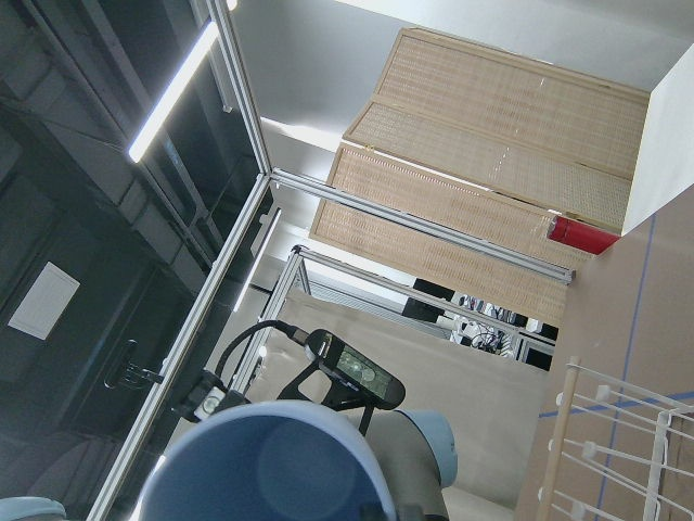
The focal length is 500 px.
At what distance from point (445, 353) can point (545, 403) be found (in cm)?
65.3

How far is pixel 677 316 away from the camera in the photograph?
0.803m

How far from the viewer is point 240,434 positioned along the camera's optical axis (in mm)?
221

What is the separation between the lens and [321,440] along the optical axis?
0.257 m

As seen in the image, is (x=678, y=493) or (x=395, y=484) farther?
(x=678, y=493)

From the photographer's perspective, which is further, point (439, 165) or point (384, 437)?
point (439, 165)

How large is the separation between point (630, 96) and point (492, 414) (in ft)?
5.029

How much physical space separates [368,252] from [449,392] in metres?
0.601

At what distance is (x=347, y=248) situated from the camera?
1.941 metres

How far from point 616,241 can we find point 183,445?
47.24 inches

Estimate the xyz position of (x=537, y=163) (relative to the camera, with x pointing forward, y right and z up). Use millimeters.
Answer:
(2052, 779, 391)

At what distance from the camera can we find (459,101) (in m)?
2.194

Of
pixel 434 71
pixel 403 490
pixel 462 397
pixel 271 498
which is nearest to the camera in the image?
pixel 271 498

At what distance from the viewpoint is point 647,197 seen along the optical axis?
1314 mm

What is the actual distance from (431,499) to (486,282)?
1.573 m

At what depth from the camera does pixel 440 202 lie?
1.869 m

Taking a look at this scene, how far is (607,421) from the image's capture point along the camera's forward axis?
908 mm

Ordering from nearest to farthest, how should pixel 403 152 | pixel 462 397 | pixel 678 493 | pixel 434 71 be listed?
pixel 678 493
pixel 462 397
pixel 403 152
pixel 434 71

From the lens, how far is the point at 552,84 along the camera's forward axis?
2.237 metres

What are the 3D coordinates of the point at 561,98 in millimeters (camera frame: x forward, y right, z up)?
(2210, 946, 710)

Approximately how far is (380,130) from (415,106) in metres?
0.251

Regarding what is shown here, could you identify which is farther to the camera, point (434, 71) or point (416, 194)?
point (434, 71)

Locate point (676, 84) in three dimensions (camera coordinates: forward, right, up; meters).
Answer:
(1.394, 0.920, 0.489)
